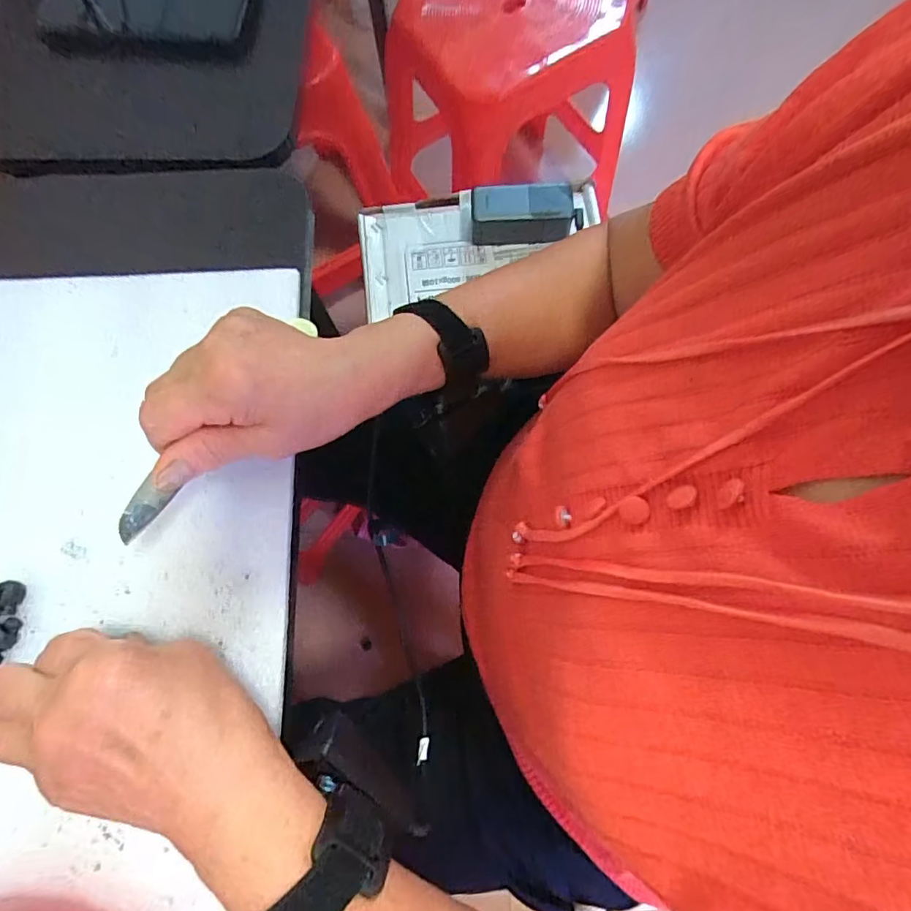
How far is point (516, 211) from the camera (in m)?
0.628
